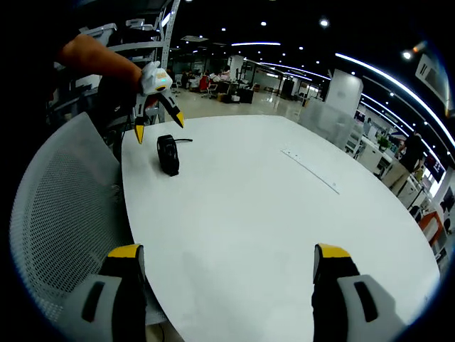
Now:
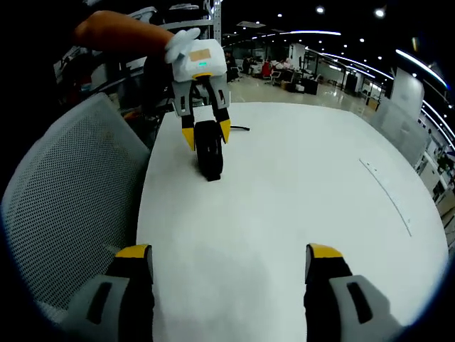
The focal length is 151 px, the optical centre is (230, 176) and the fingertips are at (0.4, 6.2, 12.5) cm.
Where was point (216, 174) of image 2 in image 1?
[175, 172]
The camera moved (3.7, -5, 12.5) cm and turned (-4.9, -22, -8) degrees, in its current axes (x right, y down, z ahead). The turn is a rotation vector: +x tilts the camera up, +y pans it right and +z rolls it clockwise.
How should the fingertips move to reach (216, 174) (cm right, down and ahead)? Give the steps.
In image 1: (175, 172)
Lens distortion: too large to triangulate
Estimated depth ≈ 27.0 cm
Right of the camera = (x - centre x) * depth / focal length = (216 - 230) * 27.0 / 151 = -2.5 cm
Down from the camera = (y - centre y) * depth / focal length = (174 - 176) * 27.0 / 151 = -0.4 cm
From the fingertips = (right, down, depth) - fingertips = (-2.5, -0.4, 27.0) - (0.4, 6.2, 12.5) = (-2.9, -6.6, 14.5) cm
Between the fingers? no
